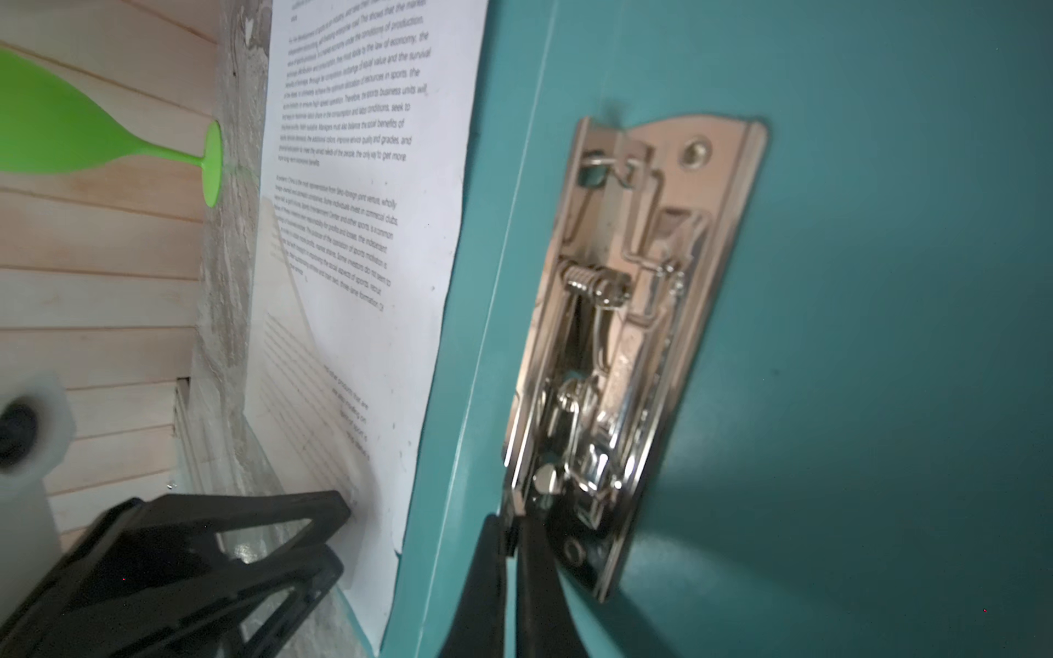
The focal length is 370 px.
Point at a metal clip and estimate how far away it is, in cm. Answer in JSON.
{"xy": [656, 186], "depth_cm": 7.3}
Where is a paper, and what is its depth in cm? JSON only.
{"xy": [371, 78], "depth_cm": 15.3}
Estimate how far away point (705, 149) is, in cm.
6.8
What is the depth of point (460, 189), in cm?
11.7
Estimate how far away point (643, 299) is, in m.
0.075
